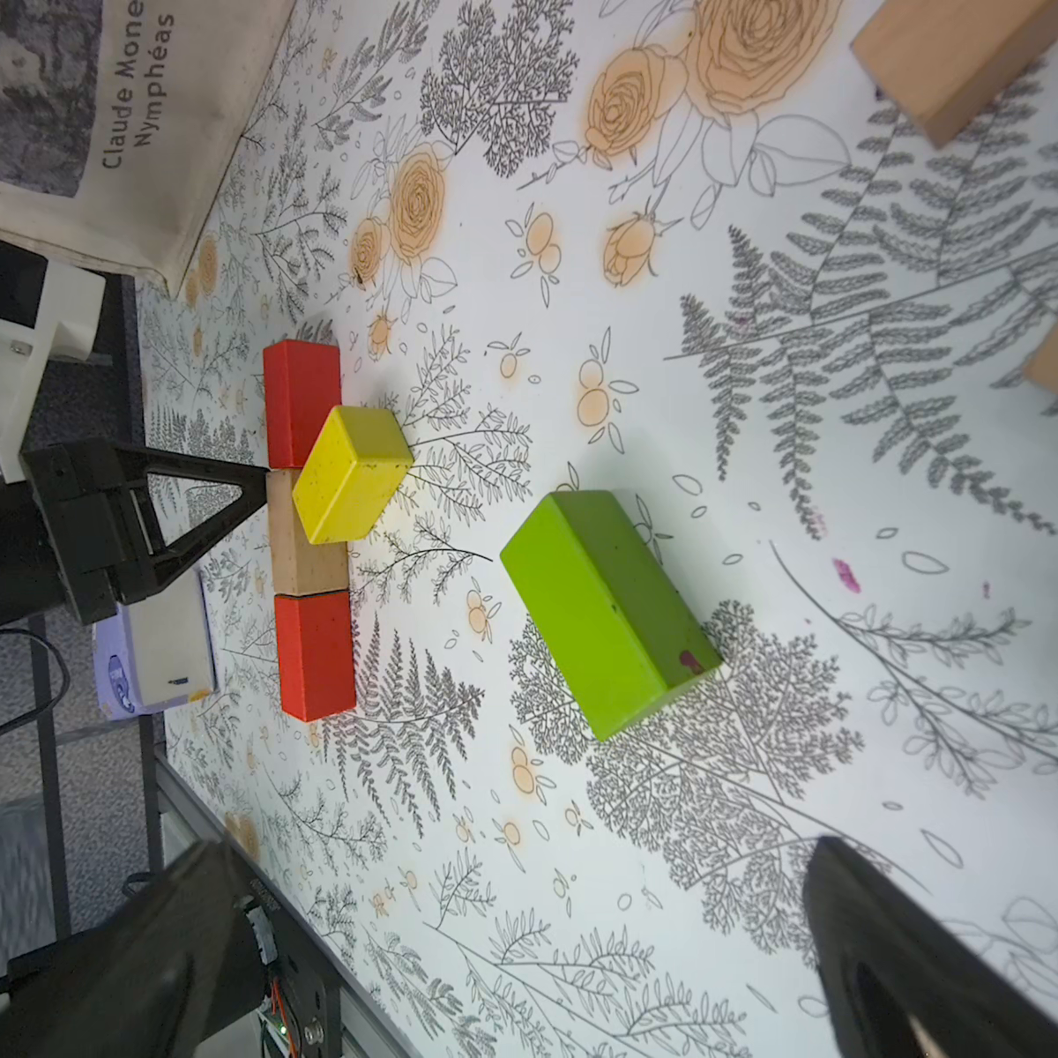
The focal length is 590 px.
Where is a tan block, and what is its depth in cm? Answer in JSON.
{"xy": [309, 567], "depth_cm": 30.3}
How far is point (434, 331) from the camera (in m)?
0.253
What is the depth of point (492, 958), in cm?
25.1
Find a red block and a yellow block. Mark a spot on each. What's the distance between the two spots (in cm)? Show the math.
Red block: at (302, 368), depth ~ 29.5 cm
Yellow block: at (361, 457), depth ~ 25.1 cm
Offset in the image plane ~ 6.2 cm
Depth offset = 29.5 - 25.1 = 4.4 cm
Total distance = sqrt(offset in the image plane**2 + depth offset**2) = sqrt(6.2**2 + 4.4**2) = 7.6 cm
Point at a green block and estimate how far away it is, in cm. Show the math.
Position in the image: (632, 648)
Edge pixels: (535, 509), (663, 704)
Span in pixels = sqrt((663 - 535)**2 + (704 - 509)**2) = 233 px
True span ~ 6.1 cm
Distance = focal length * true span / span in pixels = 590 * 6.1 / 233 = 15.4 cm
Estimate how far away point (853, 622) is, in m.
0.143
